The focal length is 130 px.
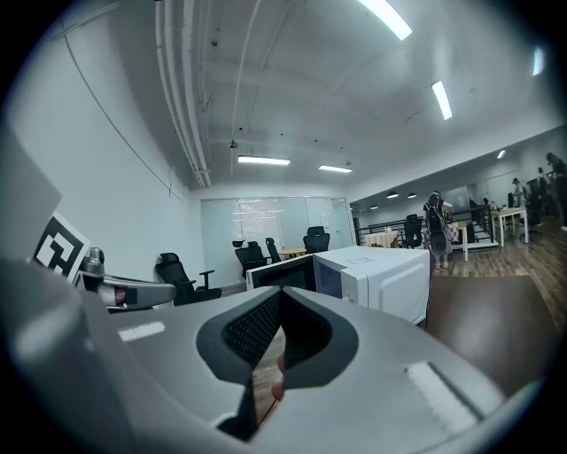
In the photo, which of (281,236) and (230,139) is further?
(281,236)

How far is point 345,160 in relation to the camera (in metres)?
4.28

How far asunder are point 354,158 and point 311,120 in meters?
2.46

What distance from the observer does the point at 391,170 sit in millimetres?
3524

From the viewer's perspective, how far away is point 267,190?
4064 millimetres

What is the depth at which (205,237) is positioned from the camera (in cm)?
321.1

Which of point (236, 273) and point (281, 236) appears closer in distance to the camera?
point (236, 273)

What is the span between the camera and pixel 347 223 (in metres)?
5.00

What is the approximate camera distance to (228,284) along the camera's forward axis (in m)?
3.24

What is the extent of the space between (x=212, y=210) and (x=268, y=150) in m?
2.30

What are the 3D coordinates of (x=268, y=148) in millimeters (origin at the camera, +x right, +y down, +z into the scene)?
(-418, -2068, 3433)

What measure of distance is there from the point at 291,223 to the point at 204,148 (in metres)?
3.06

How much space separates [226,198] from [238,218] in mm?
677

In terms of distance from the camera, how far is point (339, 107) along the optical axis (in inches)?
92.16

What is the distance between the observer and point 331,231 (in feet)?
15.25

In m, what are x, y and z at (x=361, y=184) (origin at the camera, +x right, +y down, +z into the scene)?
(2.957, -1.466, 4.640)

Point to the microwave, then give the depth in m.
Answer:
[381, 277], 0.264 m

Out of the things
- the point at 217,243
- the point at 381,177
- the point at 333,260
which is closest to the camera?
the point at 333,260
